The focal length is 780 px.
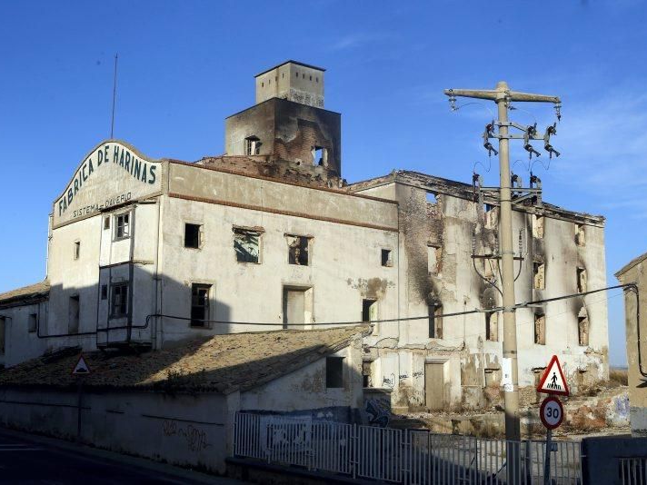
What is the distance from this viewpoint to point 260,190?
32708mm

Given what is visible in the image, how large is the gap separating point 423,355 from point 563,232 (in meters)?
13.7

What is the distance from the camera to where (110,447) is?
2501 cm

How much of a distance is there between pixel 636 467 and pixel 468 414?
75.2 feet

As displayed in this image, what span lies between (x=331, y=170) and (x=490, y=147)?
26.2 metres

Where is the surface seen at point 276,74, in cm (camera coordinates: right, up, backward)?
(-287, 1028, -4768)

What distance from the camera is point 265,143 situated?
44605 mm

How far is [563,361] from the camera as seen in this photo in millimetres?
43177

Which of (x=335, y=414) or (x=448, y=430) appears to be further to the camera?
(x=448, y=430)

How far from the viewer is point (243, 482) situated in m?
18.3

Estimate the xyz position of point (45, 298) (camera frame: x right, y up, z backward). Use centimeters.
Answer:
(-1352, -272, -3767)

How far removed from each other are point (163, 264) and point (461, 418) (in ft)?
46.9

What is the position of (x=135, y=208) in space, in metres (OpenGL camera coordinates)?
(-7.36, 1.34, -30.41)

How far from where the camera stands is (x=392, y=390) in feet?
114

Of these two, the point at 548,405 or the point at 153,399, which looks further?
the point at 153,399

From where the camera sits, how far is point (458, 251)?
39031 mm

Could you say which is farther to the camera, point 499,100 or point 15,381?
point 15,381

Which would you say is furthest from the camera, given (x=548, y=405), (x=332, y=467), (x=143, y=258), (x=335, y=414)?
(x=143, y=258)

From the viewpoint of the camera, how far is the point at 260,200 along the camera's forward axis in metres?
32.6

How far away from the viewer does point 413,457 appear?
14.8 metres

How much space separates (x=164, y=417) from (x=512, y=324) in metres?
10.6

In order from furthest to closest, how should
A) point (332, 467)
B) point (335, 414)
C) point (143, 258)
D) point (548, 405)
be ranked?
1. point (143, 258)
2. point (335, 414)
3. point (332, 467)
4. point (548, 405)

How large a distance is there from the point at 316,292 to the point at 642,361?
13350 millimetres
